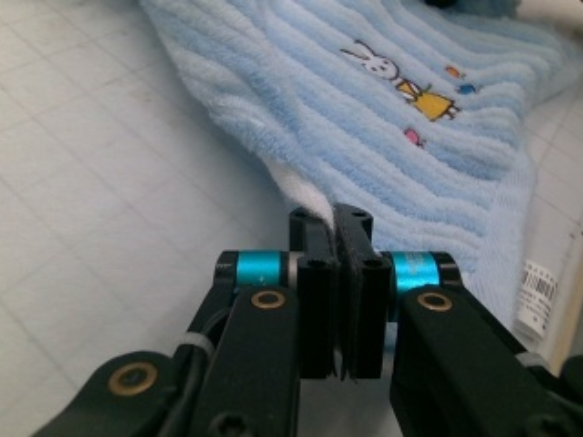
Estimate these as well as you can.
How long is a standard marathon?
About 42.2 kilometres
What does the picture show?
A black robotic gripper with blue metallic parts pinches the edge of a light blue ribbed towel embroidered with a rabbit in a yellow dress.
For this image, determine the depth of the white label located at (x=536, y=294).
About 0.134 metres.
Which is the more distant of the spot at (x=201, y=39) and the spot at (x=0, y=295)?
The spot at (x=201, y=39), it's more distant.
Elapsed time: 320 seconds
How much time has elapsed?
320 seconds have elapsed.
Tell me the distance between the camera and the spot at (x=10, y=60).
I'd say 0.139 metres.
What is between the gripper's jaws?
The edge of the light blue towel is between the gripper's jaws.
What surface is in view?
A white surface with faint grid lines
